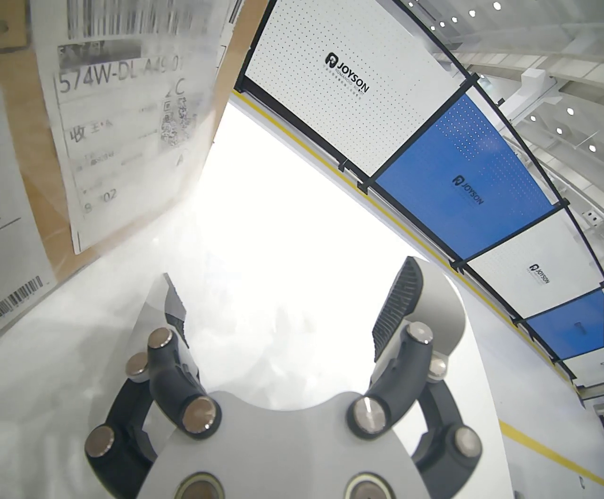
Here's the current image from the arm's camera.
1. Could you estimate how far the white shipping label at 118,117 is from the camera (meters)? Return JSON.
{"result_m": 0.071}
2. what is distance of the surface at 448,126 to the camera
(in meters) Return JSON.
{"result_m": 1.760}
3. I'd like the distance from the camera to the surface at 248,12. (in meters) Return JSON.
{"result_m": 0.088}
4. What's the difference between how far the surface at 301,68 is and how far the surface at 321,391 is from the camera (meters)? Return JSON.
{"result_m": 1.561}
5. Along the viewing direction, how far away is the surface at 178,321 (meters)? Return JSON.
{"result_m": 0.102}
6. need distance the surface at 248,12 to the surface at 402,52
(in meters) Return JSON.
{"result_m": 2.128}
